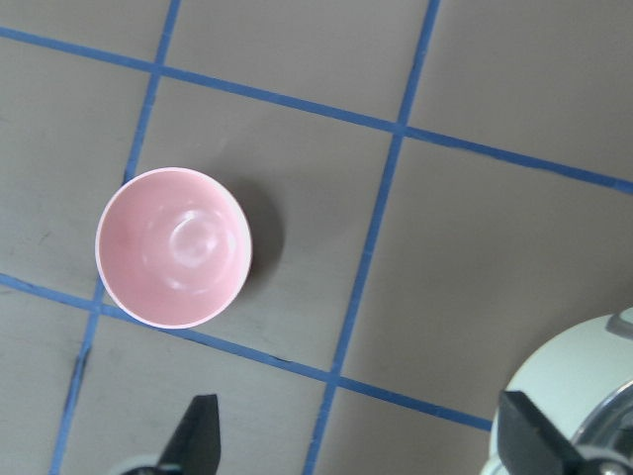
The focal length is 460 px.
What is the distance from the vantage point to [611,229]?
39.8 centimetres

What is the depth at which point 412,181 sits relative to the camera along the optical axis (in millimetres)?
413

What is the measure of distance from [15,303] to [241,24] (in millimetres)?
346

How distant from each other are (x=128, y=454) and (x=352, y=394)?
0.220 metres

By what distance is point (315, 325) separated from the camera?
0.417 m

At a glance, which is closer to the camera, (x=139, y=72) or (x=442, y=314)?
(x=442, y=314)

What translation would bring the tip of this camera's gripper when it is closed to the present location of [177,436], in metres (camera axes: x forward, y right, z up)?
(-0.041, -0.049, 0.006)

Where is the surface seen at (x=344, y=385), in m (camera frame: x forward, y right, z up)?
(0.413, 0.022, -0.134)

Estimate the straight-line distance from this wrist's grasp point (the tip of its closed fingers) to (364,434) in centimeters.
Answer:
27.9

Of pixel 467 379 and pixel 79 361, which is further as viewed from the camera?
pixel 79 361

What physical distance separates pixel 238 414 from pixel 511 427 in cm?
33.3

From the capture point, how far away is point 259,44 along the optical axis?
0.428m

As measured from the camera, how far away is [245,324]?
423 millimetres

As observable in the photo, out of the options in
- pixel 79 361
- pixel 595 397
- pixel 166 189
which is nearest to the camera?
pixel 595 397

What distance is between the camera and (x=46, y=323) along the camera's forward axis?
439 mm

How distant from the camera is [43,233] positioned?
44.1 cm

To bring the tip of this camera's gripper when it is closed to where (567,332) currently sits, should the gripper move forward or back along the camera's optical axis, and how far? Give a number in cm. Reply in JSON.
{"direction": "forward", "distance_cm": 18.3}

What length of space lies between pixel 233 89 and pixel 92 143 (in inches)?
5.78

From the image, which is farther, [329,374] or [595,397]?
[329,374]

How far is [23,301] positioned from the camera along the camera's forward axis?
0.442 meters

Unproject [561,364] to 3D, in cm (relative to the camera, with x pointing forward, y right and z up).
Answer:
(30.4, 16.0, -8.5)

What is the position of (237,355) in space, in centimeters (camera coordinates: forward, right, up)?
(42.3, -7.7, -11.0)

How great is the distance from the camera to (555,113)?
1.326 feet

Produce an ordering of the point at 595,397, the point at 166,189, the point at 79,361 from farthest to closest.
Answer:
the point at 79,361, the point at 166,189, the point at 595,397

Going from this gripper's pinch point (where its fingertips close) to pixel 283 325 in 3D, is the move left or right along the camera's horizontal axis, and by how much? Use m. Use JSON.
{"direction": "left", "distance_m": 0.046}

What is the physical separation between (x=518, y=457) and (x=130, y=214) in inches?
14.96

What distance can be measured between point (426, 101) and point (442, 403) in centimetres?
27.1
